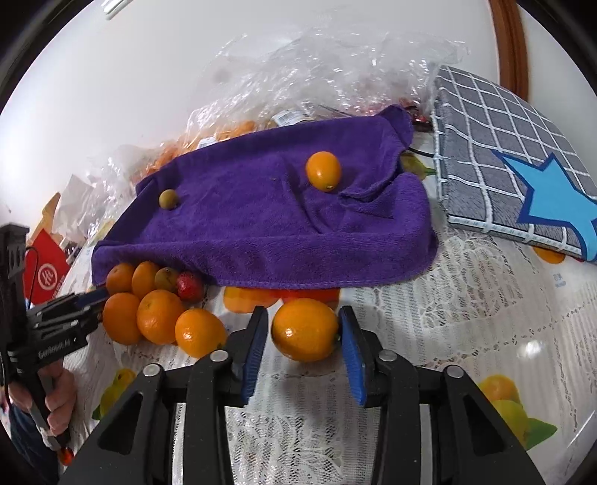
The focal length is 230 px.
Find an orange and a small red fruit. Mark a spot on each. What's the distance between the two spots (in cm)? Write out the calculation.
Orange: at (303, 325), depth: about 10.3 cm
Small red fruit: at (189, 287), depth: about 14.9 cm
Gap across the image: about 8.2 cm
Depth gap = 14.9 - 10.3 = 4.6 cm
Total distance = sqrt(gap across the image^2 + depth gap^2) = sqrt(8.2^2 + 4.6^2) = 9.4 cm
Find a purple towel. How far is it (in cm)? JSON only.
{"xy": [249, 221], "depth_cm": 20.0}
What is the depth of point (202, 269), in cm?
15.4
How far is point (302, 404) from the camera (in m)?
0.099
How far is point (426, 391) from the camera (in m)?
0.061
